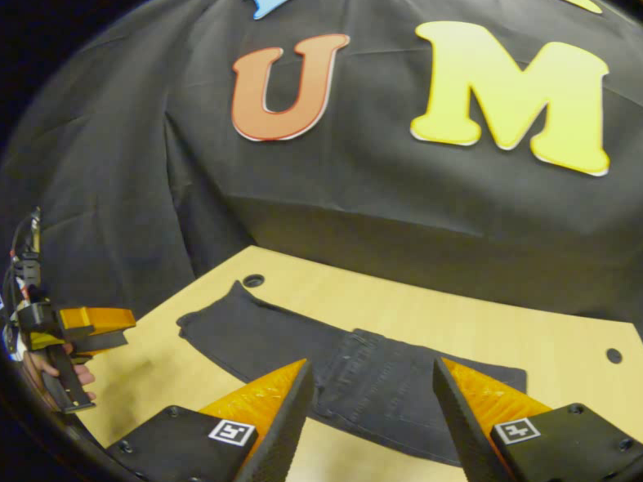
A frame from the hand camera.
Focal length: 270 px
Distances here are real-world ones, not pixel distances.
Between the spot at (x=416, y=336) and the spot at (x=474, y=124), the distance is 462 mm.
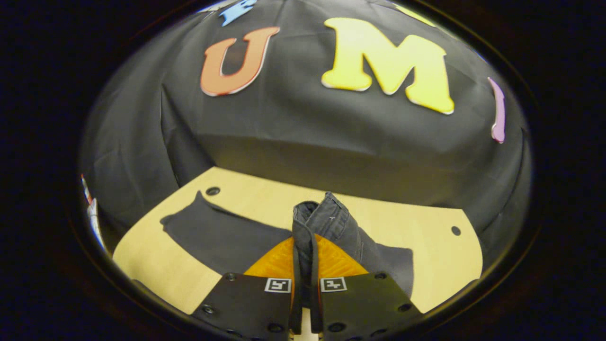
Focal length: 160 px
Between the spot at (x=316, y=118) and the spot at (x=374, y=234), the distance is 393 mm.
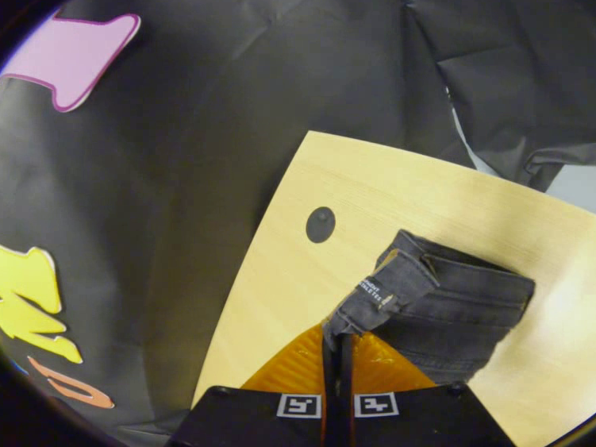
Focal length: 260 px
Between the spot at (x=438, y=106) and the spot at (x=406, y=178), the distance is 446 mm.
